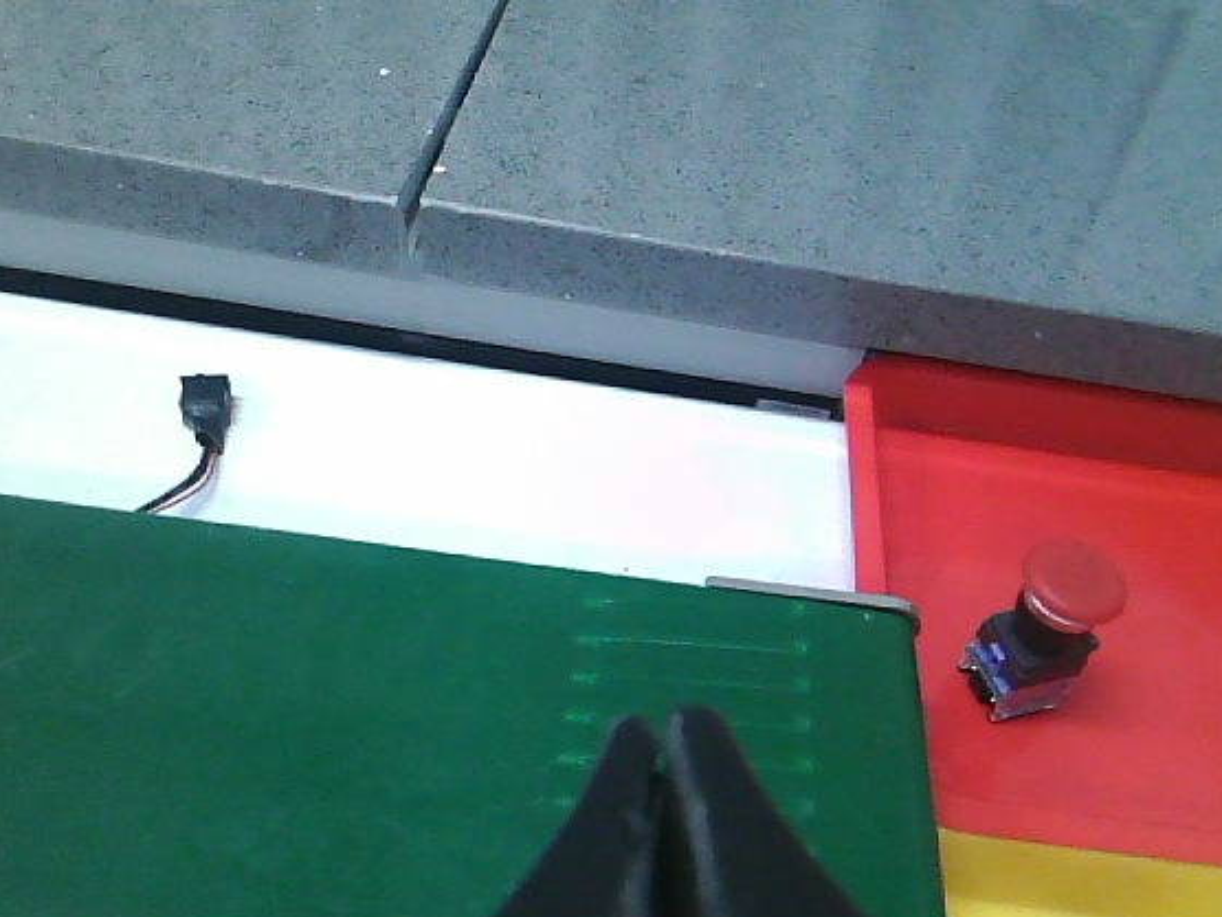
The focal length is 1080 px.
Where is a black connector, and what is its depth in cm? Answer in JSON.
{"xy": [205, 401], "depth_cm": 49.1}
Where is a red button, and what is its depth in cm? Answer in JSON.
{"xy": [1073, 583], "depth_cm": 39.8}
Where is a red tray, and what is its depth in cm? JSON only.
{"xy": [1209, 737], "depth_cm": 45.2}
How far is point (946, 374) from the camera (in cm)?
52.5
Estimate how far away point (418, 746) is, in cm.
33.1
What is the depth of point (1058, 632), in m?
0.405
